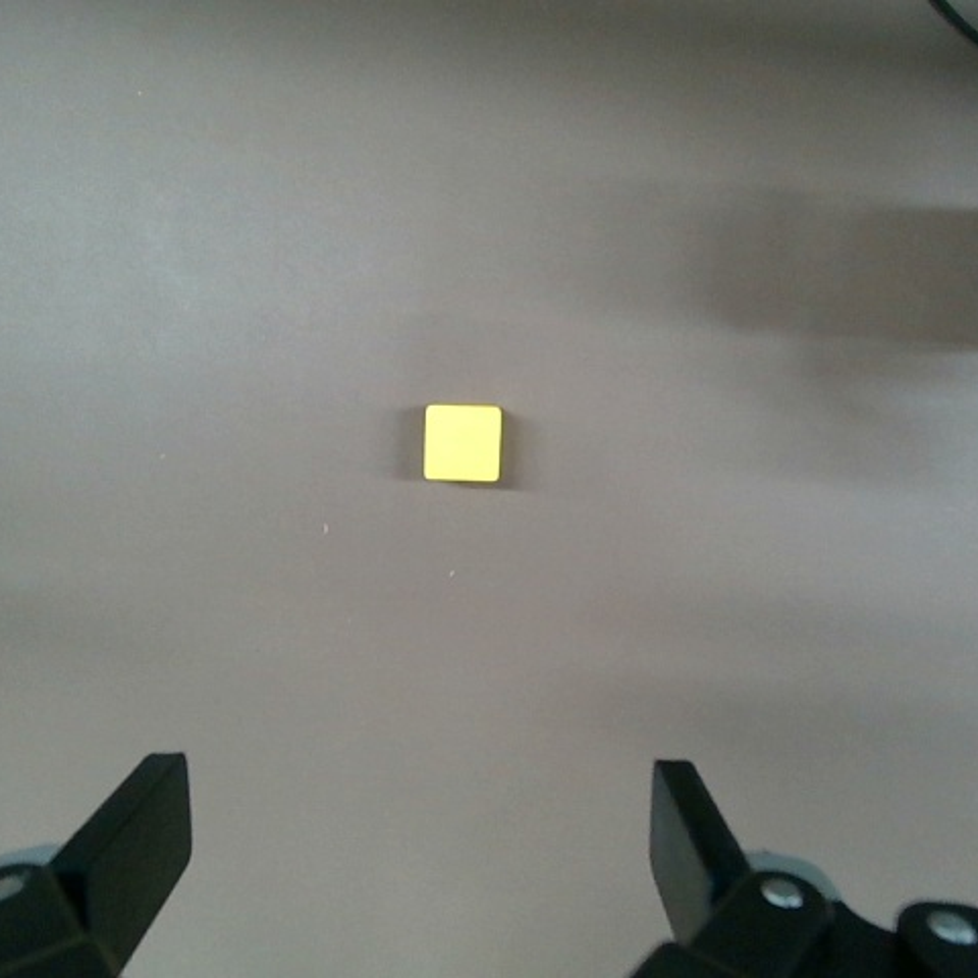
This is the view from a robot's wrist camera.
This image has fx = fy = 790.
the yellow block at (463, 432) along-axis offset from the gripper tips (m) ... 0.37
